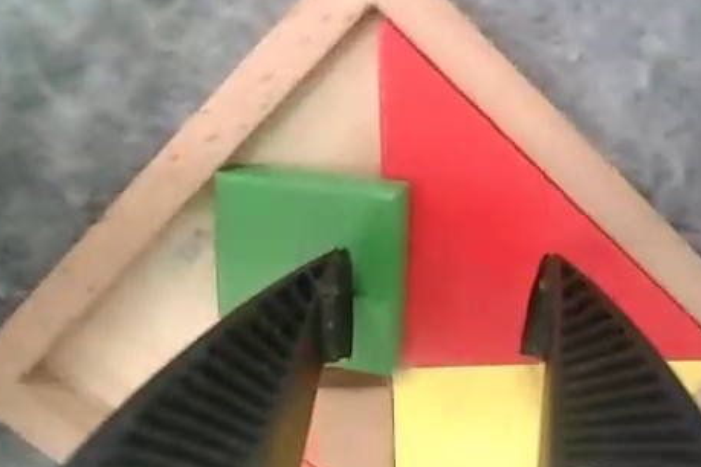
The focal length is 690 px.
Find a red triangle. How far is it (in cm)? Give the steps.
Position in the image: (486, 212)
Edges: (403, 341), (555, 186)
Apparent size = √((555 − 403)² + (341 − 186)²) = 217 px
True size ≈ 4.3 cm
Distance = focal length × true size / apparent size = 690 × 4.3 / 217 = 13.7 cm
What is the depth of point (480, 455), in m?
0.145
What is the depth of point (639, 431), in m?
0.086
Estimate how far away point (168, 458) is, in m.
0.079
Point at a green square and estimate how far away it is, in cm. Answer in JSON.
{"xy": [281, 219], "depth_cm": 13.0}
